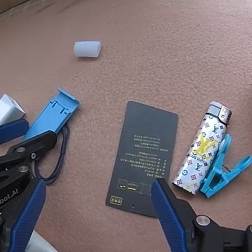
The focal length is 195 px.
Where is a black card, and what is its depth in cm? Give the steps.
Location: (142, 159)
Edge pixels: (116, 153), (171, 165)
Apparent size = sqrt((171 - 116)^2 + (165 - 153)^2) = 56 px
True size ≈ 5.0 cm
Distance = focal length * true size / apparent size = 195 * 5.0 / 56 = 17.4 cm
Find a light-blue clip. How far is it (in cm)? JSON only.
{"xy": [222, 175], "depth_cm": 12.6}
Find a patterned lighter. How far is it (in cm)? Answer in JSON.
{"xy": [204, 149], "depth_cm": 14.0}
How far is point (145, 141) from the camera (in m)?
0.17
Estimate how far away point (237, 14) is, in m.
0.17
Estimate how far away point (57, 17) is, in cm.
27.2
